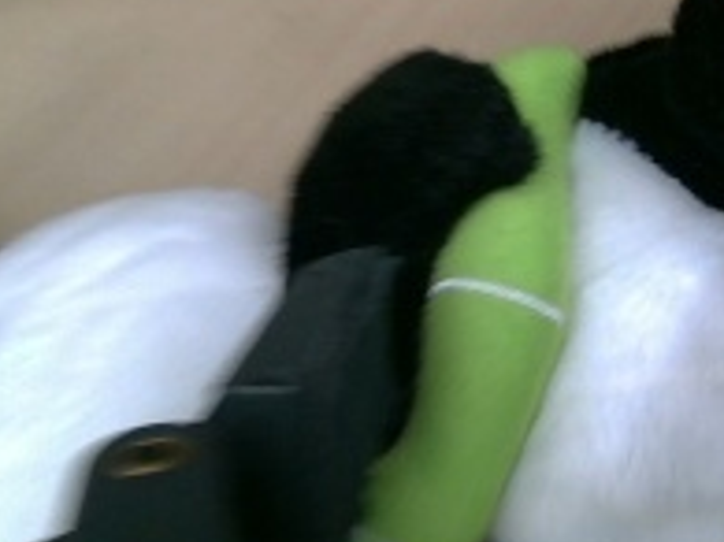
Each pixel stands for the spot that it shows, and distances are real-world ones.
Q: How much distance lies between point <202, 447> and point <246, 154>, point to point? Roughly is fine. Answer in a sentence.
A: Measured point to point, point <202, 447> and point <246, 154> are 8 in apart.
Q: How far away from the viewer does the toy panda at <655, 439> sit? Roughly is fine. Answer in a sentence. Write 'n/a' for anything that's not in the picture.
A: The camera is separated from the toy panda at <655, 439> by 4 in.
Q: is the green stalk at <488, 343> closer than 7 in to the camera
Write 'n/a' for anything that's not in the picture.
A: yes
